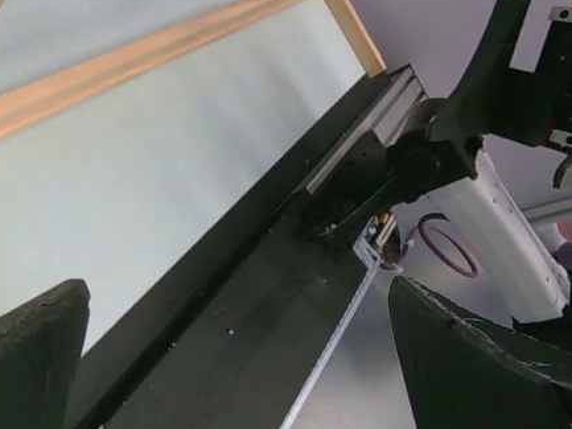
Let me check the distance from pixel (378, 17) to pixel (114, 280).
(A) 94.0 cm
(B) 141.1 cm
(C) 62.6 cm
C
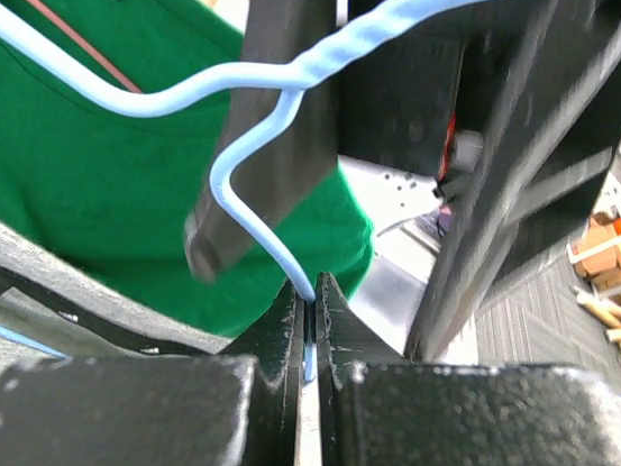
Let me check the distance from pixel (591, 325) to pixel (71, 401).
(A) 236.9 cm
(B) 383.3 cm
B
